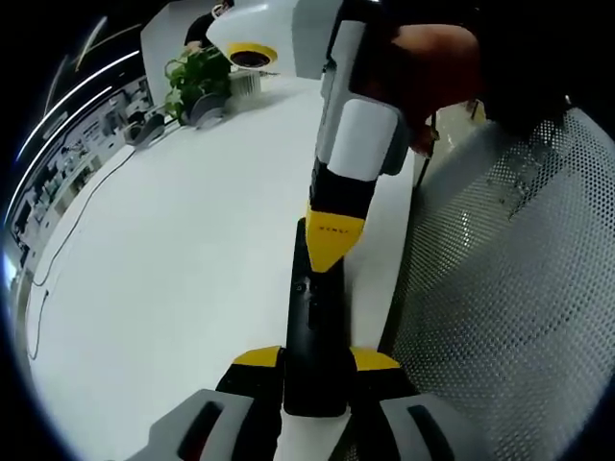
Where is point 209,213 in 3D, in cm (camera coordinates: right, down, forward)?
(-12.2, -3.7, 20.3)

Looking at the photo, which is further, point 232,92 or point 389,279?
point 232,92

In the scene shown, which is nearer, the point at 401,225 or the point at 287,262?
the point at 287,262

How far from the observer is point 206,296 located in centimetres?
14.7

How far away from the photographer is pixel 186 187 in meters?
0.236

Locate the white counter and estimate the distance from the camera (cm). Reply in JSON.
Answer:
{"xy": [163, 279], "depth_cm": 15.5}

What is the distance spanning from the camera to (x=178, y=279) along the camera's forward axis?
6.11 inches

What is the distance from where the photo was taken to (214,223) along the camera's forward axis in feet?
0.636

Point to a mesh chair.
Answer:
(510, 307)

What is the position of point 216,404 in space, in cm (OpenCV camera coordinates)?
(-3.6, 5.6, 4.9)

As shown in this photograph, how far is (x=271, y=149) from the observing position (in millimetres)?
280

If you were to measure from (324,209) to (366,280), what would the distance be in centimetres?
8.4

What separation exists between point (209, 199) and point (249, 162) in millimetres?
82

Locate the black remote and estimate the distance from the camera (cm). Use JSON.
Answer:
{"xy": [315, 336], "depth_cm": 10.9}

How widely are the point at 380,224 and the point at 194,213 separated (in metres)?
0.205

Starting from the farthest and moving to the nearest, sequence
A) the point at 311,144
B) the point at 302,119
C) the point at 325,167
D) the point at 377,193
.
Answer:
1. the point at 302,119
2. the point at 311,144
3. the point at 377,193
4. the point at 325,167

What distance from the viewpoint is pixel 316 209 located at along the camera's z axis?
3.62 inches

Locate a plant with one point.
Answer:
[197, 77]

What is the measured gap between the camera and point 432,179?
0.659ft

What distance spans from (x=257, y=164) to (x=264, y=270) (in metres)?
0.167

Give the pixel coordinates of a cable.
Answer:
(73, 229)

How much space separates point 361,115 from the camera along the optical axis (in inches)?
2.39
